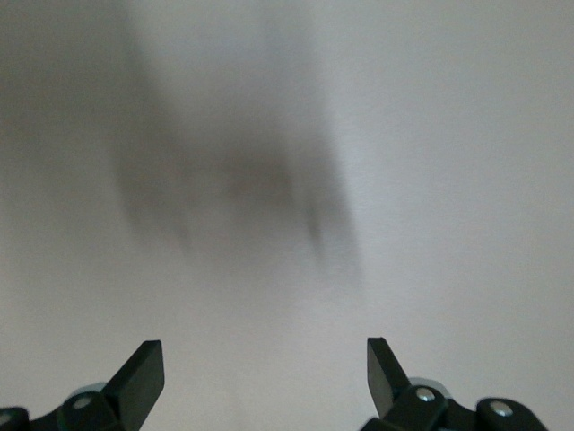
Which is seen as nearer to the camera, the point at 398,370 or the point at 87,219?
the point at 398,370

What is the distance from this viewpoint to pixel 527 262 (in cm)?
25.5

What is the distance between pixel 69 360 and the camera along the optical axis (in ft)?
0.893

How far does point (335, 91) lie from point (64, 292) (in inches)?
9.82

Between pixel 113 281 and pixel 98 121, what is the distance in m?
0.117

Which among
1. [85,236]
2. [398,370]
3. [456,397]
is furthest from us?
[456,397]

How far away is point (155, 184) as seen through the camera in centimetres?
24.7

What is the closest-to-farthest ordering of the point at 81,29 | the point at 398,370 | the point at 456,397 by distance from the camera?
the point at 398,370
the point at 81,29
the point at 456,397

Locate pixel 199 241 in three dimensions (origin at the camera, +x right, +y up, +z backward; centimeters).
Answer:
(-6.6, -1.8, -25.4)

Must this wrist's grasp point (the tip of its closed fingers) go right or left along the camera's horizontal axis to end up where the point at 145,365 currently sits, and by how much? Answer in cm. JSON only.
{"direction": "left", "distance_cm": 4.4}

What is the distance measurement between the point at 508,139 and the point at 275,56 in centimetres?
17.1

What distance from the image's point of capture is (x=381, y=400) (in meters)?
0.125

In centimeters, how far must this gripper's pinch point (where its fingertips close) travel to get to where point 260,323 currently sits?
10.5

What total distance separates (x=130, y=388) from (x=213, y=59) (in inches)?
7.85

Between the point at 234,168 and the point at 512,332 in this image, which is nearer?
the point at 234,168

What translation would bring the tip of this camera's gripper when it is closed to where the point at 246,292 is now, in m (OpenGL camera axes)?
(-0.022, 0.003, -0.097)

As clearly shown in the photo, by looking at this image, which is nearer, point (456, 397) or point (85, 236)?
point (85, 236)

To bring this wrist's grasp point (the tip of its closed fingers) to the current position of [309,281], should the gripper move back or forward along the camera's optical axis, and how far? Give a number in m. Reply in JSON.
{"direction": "forward", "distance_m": 0.095}

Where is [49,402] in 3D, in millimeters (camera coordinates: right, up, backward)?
(-195, -151, -280)

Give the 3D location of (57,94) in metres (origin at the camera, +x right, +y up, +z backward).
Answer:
(-0.159, 0.084, -0.236)

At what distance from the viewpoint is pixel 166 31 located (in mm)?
228

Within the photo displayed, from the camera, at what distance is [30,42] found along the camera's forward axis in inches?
9.04

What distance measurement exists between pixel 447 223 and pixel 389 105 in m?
0.094

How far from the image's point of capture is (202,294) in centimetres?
26.2

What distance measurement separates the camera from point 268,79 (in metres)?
0.233

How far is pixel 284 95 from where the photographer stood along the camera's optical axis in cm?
23.5

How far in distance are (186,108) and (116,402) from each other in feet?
0.607
